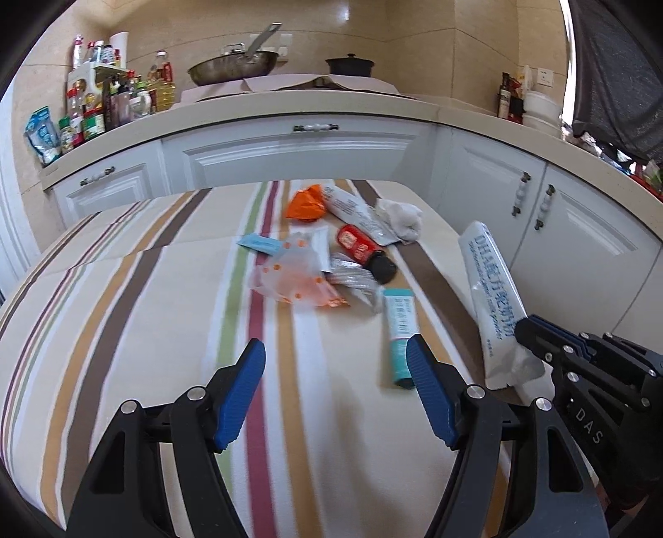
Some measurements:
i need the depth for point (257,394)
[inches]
About 5.1 inches.
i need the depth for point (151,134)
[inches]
About 15.9 inches.
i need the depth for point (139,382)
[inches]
About 4.8 inches.
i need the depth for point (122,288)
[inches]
About 7.5 inches.
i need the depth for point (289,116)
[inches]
About 20.6 inches.
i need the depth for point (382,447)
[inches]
About 4.3 inches.
